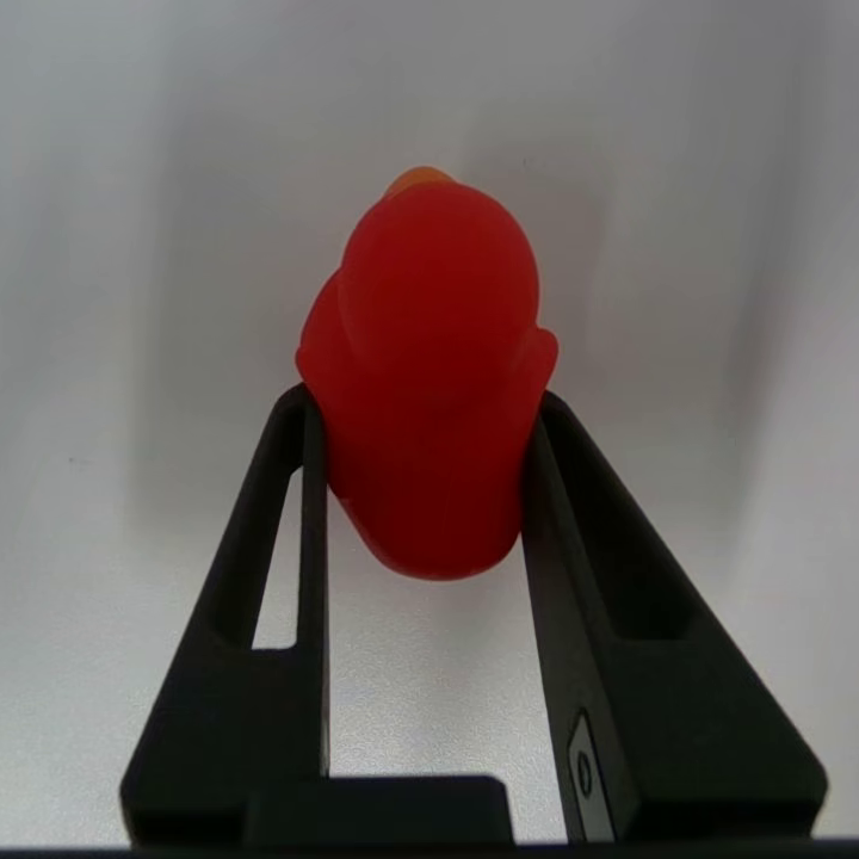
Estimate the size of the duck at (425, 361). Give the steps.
Actual span ≈ 5.3 cm
Edges: (381, 561), (464, 185)
Span in the image = √((464 - 381)² + (561 - 185)²) = 385 px
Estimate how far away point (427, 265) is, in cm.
9.3
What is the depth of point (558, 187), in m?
0.138
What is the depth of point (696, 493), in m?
0.141
